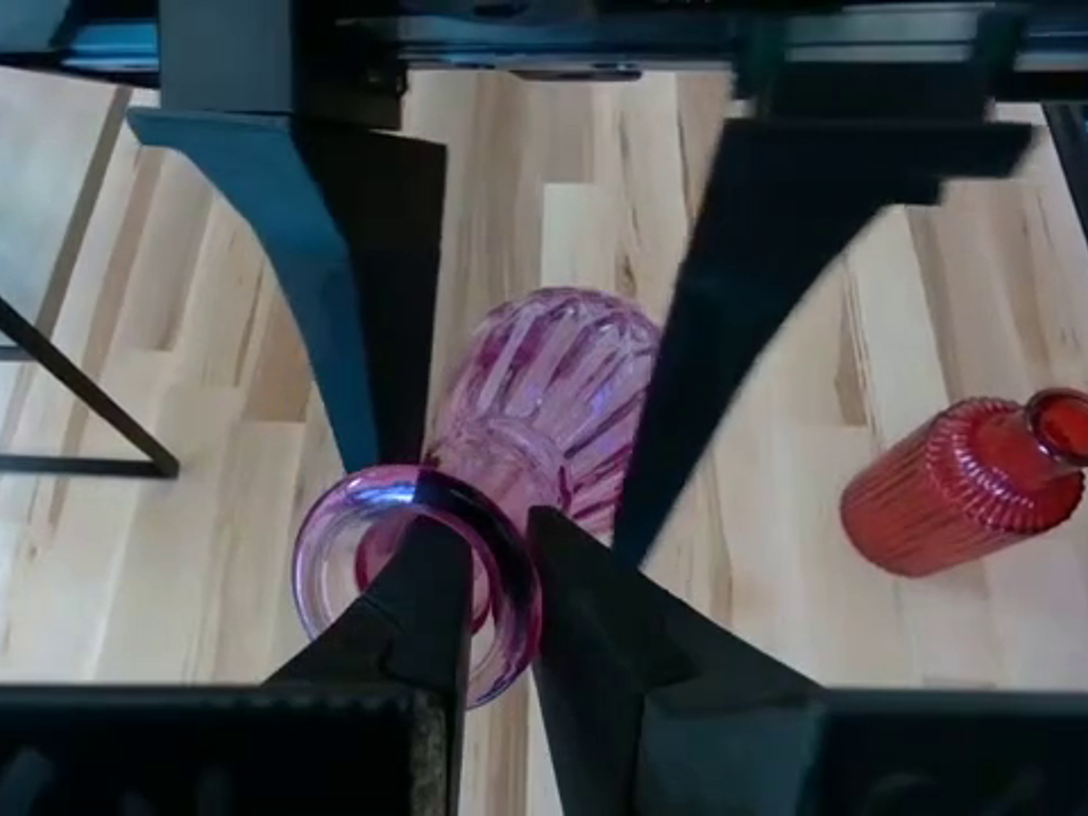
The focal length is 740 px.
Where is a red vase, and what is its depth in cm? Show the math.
Pixel: (973, 486)
Edge pixels: (953, 407), (1009, 546)
Apparent size = sqrt((1009 - 953)^2 + (546 - 407)^2) = 150 px
True size ≈ 5.9 cm
Distance from the camera = focal length * true size / apparent size = 740 * 5.9 / 150 = 29.1 cm
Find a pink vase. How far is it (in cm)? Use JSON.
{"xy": [531, 445], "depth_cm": 13.3}
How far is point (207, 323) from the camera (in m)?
0.459
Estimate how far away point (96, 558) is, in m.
0.402
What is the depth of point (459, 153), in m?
0.496
